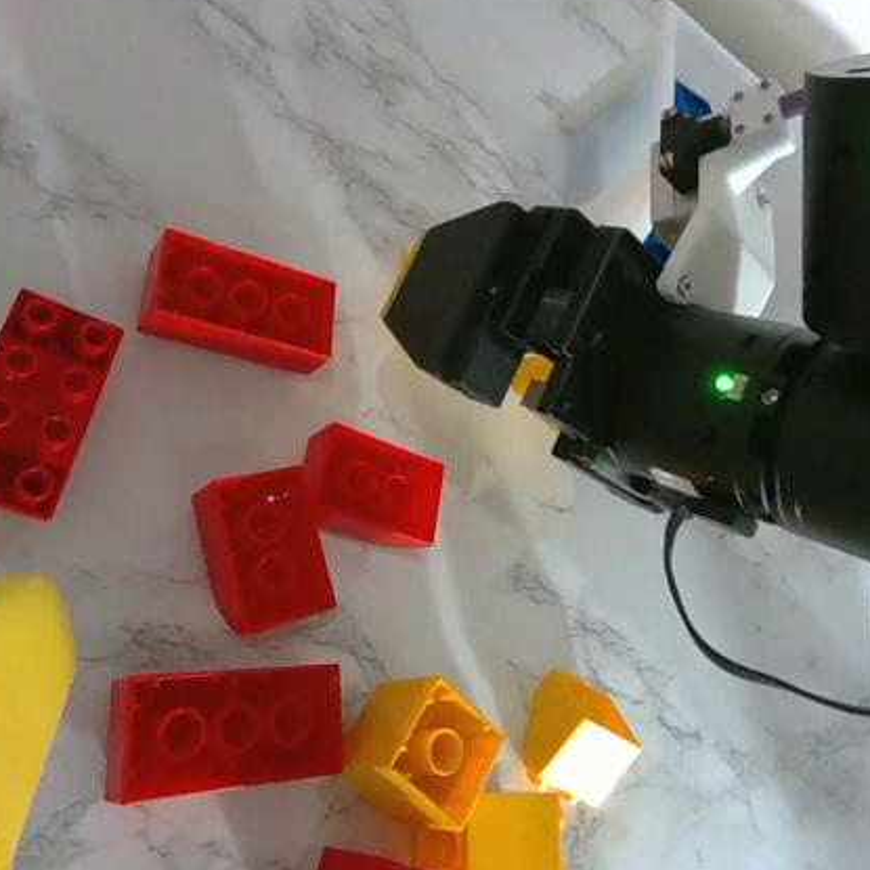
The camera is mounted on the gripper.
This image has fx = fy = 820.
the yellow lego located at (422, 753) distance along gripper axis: 0.086 m
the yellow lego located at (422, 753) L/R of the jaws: left
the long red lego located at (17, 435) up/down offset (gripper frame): down: 0.055 m
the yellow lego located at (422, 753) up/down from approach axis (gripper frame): down: 0.147 m
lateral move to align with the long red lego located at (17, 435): left: 0.129 m
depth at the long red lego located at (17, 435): 0.226 m
